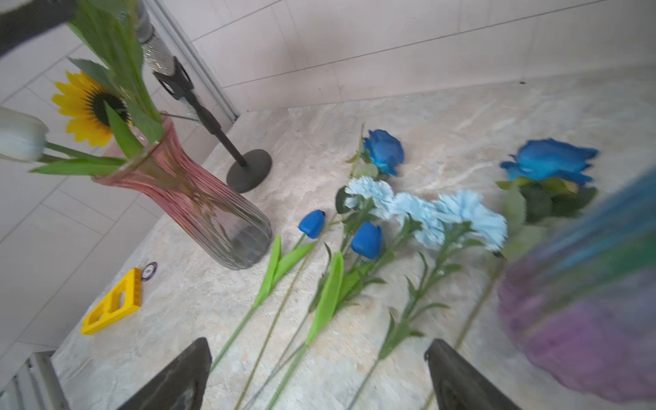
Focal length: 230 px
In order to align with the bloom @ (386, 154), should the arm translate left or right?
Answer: From what I can see, right.
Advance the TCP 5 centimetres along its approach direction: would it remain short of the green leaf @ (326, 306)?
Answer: Yes.
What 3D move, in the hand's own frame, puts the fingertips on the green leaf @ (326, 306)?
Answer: Move 6 millimetres to the right, 121 millimetres down and 132 millimetres forward.
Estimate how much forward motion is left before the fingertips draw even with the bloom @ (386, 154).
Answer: 276 millimetres along the approach axis.
